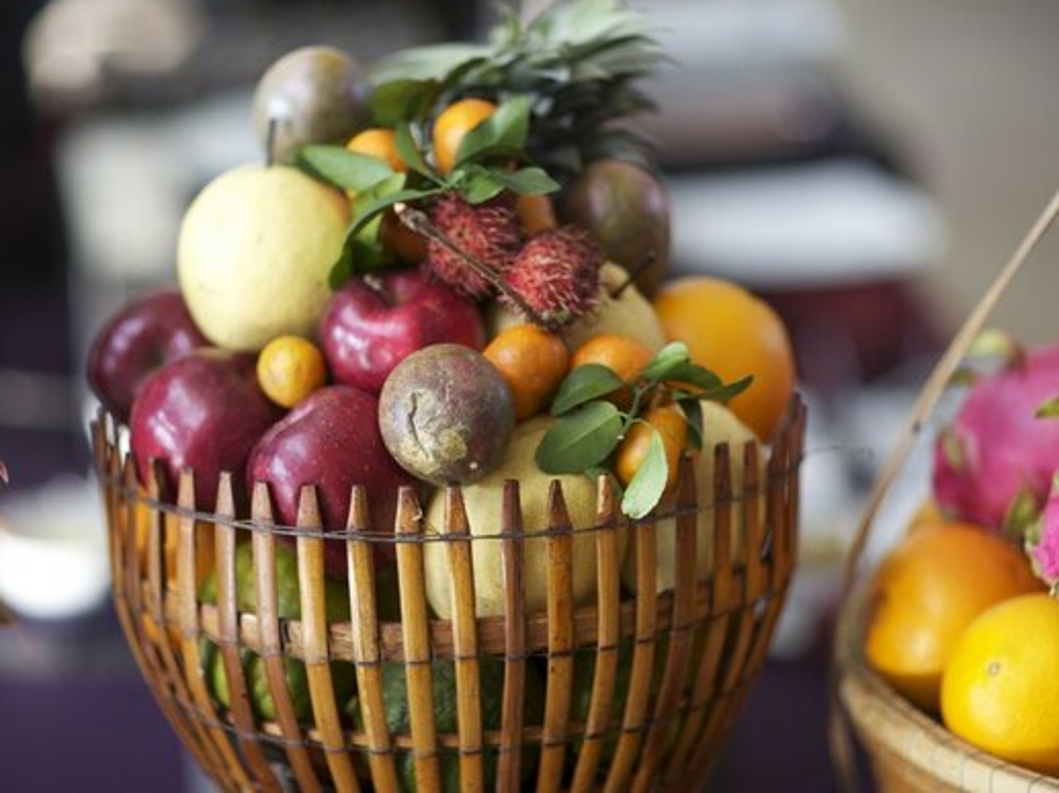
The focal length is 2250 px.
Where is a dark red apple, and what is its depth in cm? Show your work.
Position in the image: (330, 466)
Endpoints: (302, 402), (379, 560)
Size in the image = √((379 - 302)² + (560 - 402)²) = 176 px
Physical size ≈ 7.9 cm
Depth = focal length × physical size / size in the image = 2250 × 7.9 / 176 = 101.0 cm
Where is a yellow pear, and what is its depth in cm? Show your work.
Position in the image: (531, 521)
Endpoints: (435, 611), (578, 474)
Size in the image = √((578 - 435)² + (611 - 474)²) = 198 px
Physical size ≈ 8.8 cm
Depth = focal length × physical size / size in the image = 2250 × 8.8 / 198 = 100.0 cm
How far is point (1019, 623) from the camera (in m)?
1.05
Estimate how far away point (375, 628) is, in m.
0.98
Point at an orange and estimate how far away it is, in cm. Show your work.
Position in the image: (937, 601)
Endpoints: (881, 673), (988, 531)
Size in the image = √((988 - 881)² + (673 - 531)²) = 178 px
Physical size ≈ 8.9 cm
Depth = focal length × physical size / size in the image = 2250 × 8.9 / 178 = 112.5 cm
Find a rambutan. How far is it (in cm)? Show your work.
Position in the image: (474, 240)
Endpoints: (459, 291), (482, 203)
Size in the image = √((482 - 459)² + (291 - 203)²) = 91 px
Physical size ≈ 4.2 cm
Depth = focal length × physical size / size in the image = 2250 × 4.2 / 91 = 103.8 cm
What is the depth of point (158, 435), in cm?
105.2
